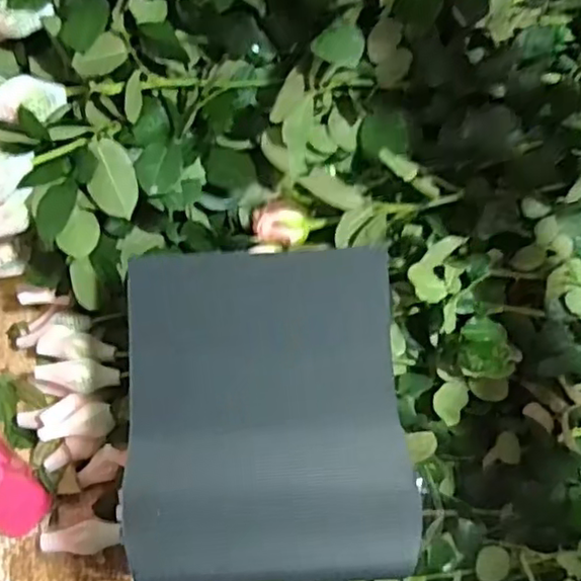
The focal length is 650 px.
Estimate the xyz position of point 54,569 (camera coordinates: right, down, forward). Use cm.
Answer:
(-23.6, 27.9, 59.0)

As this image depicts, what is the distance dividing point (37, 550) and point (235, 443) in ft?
0.94

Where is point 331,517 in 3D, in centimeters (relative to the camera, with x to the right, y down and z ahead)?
(3.0, 16.8, 44.9)

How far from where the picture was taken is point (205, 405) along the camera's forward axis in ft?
1.60

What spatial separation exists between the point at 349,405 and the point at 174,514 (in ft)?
0.53

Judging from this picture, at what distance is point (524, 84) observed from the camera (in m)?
0.65

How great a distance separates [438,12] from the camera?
59.3cm

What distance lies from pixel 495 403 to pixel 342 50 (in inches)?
13.15

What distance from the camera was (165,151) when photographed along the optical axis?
56.2cm

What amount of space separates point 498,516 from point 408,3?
0.45m

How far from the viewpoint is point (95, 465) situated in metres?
0.61

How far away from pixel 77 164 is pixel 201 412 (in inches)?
9.38

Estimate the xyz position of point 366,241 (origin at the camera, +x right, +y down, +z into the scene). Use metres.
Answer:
(0.063, -0.034, 0.567)

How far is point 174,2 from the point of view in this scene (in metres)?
0.55

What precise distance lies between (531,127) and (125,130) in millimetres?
375

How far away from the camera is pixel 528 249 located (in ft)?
1.92

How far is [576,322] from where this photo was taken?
59.6 centimetres

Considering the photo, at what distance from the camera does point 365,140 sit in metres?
0.62
